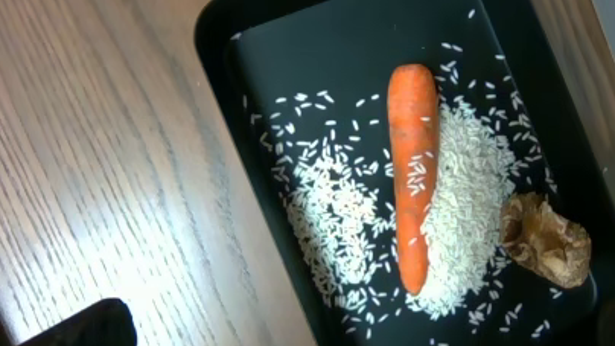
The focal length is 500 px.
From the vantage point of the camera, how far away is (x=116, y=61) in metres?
0.309

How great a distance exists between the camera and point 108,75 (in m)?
0.309

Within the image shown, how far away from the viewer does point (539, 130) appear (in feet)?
0.995

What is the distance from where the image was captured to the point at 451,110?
1.000 feet

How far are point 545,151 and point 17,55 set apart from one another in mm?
329

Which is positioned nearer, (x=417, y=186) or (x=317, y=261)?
(x=417, y=186)

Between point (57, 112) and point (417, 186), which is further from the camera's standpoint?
point (57, 112)

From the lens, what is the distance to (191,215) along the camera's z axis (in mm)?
310

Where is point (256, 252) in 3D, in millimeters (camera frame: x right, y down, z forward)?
(-30, 48, 310)

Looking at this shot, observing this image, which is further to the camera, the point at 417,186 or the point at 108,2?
the point at 108,2

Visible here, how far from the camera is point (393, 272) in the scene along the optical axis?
30.6 cm

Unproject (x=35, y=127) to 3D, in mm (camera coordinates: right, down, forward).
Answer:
(-158, -27, 310)

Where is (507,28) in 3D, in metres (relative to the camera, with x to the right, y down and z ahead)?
(0.128, -0.092, 0.297)

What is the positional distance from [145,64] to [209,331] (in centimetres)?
16.5

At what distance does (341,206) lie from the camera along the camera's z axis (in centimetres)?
30.6

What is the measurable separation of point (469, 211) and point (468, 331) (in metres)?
0.077

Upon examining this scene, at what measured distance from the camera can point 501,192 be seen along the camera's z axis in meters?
0.303

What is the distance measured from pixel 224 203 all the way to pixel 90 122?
0.092m

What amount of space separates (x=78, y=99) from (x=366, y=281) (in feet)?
0.669

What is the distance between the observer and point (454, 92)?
12.05 inches

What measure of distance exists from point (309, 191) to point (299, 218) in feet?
0.059
